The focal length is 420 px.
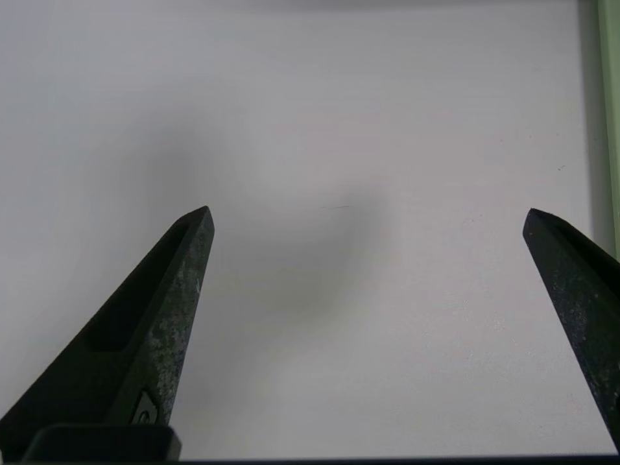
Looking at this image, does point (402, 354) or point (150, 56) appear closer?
point (402, 354)

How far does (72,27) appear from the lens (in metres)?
0.30

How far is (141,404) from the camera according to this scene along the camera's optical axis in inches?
2.96

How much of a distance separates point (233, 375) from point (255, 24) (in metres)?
0.22

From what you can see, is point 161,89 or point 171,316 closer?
point 171,316

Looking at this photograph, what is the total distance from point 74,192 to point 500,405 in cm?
28.2

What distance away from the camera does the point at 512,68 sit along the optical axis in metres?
0.24

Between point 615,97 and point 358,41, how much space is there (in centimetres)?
15.5

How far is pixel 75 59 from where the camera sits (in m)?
0.30

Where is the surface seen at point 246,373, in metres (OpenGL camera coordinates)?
(-0.035, -0.079, -0.236)

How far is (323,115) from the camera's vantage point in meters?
0.26

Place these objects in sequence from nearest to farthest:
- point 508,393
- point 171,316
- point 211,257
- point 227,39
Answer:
1. point 171,316
2. point 508,393
3. point 211,257
4. point 227,39

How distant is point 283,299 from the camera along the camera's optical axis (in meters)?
0.24

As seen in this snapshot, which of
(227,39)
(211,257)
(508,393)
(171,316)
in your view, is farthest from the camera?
(227,39)

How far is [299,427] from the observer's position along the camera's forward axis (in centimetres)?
22.5

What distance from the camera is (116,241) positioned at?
26.4 cm

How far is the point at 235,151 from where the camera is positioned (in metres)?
0.26

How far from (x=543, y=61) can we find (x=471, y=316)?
0.517 feet

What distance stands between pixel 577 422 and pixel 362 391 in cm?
11.1

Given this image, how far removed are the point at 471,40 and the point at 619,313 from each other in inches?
8.74

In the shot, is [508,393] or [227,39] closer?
[508,393]

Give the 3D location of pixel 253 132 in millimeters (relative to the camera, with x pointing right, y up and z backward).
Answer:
(-34, 62, -263)

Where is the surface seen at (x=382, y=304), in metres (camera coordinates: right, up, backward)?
(0.040, -0.040, -0.230)
